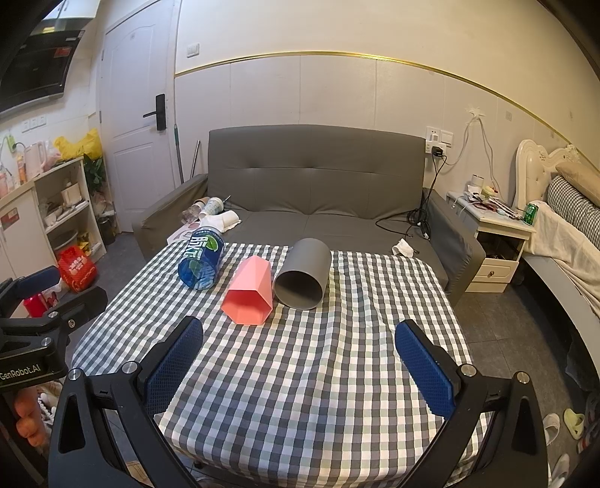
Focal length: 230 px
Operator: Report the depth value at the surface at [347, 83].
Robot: Looks like 93.6 cm.
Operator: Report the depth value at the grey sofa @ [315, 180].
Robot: Looks like 110.2 cm.
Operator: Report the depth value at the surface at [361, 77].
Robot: Looks like 90.5 cm.
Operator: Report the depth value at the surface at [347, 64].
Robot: Looks like 87.5 cm.
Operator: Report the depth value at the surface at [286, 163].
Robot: Looks like 109.5 cm.
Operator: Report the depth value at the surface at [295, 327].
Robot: Looks like 30.1 cm.
